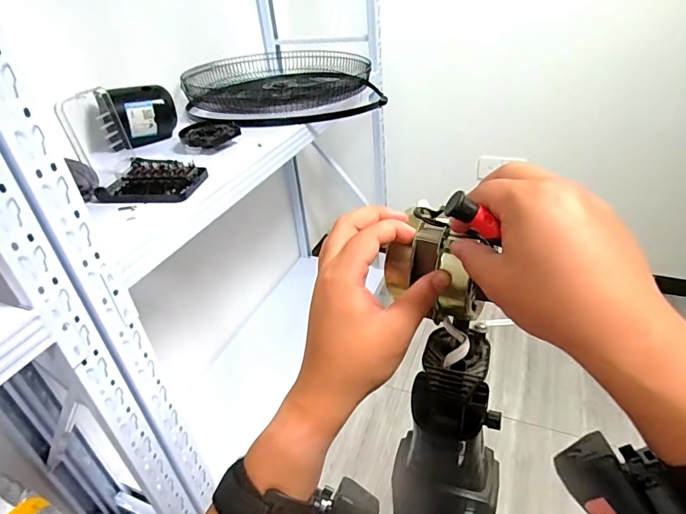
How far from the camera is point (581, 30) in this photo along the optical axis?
1.58 meters

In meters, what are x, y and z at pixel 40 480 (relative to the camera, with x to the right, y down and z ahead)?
(-0.666, 0.493, 0.965)

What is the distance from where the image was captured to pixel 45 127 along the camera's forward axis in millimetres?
502

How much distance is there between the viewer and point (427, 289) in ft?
0.99

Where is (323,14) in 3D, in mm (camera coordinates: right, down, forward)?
(-79, -981, 1772)

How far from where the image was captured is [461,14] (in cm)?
161.4

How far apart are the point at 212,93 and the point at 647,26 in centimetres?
146.8

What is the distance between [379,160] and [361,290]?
1345 mm

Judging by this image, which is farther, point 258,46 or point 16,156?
point 258,46

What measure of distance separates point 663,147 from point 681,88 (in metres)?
0.21

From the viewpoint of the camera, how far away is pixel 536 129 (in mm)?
1769

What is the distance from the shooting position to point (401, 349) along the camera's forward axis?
28.6 centimetres

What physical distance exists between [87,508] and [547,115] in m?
1.98

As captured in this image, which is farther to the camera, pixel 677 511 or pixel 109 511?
pixel 109 511

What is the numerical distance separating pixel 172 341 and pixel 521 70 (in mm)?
1600

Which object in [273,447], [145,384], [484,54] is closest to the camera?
[273,447]

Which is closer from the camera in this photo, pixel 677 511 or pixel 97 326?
pixel 677 511

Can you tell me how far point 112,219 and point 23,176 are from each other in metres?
0.18

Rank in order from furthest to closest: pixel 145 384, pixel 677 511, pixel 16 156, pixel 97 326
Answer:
pixel 145 384, pixel 97 326, pixel 16 156, pixel 677 511

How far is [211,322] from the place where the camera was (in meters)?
1.46

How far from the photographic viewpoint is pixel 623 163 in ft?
5.63

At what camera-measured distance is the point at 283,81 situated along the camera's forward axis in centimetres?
126.1

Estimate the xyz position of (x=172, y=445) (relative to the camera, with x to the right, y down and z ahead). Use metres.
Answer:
(-0.287, 0.319, 0.740)
